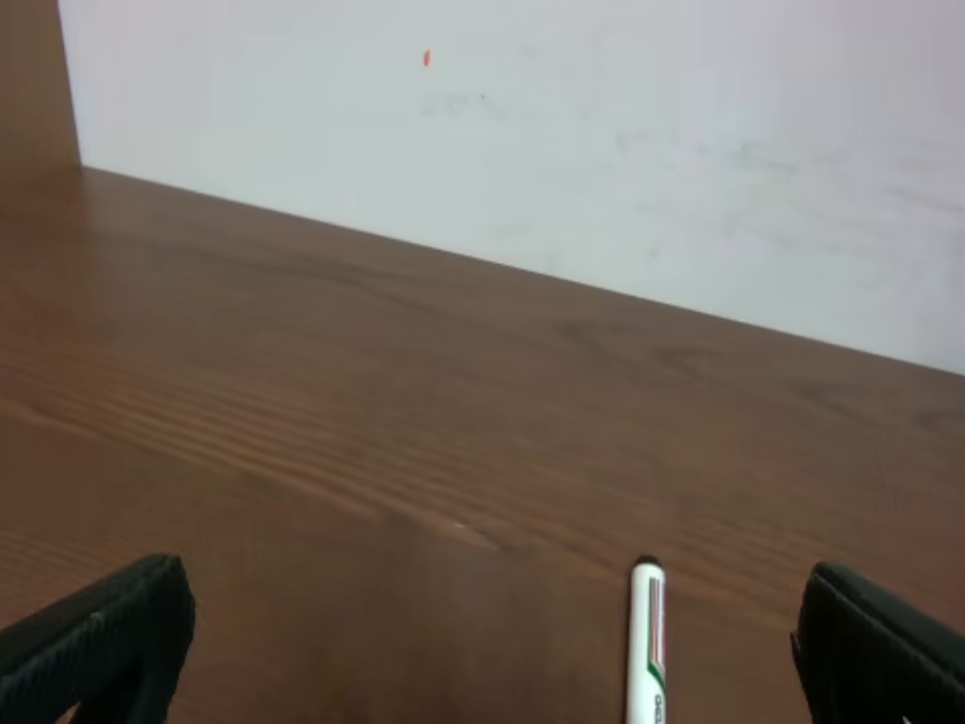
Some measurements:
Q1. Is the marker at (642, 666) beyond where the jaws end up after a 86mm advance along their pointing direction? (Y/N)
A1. Y

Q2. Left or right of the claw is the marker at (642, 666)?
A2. right

